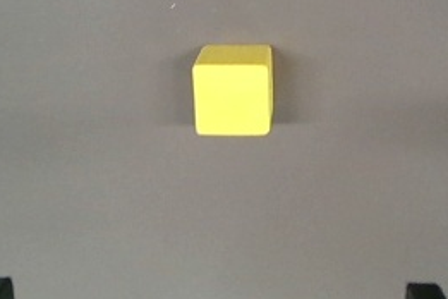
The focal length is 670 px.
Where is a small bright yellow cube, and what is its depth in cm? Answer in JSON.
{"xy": [230, 76], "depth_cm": 43.1}
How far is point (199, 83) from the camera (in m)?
0.434
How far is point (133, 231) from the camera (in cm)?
52.8
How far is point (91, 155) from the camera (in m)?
0.510
